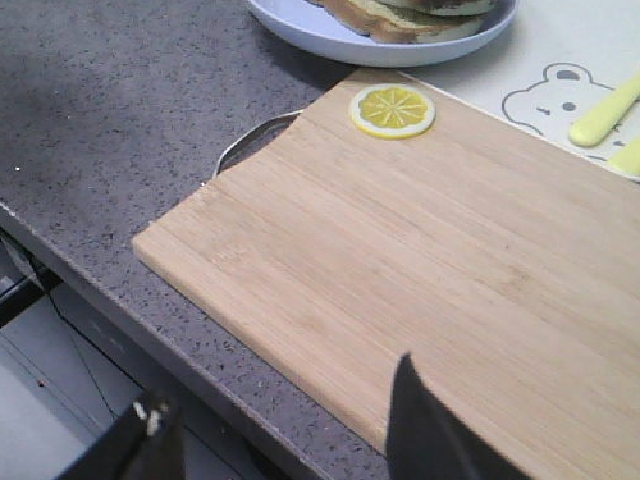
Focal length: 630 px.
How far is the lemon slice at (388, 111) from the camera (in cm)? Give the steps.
Physical size ≈ 5.8 cm
Edge pixels: (350, 111), (434, 111)
Size in pixels = 434 - 350 = 84 px
Depth = focal length * physical size / size in pixels = 630 * 5.8 / 84 = 43.5 cm
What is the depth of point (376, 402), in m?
0.31
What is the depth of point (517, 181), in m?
0.40
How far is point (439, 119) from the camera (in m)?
0.44
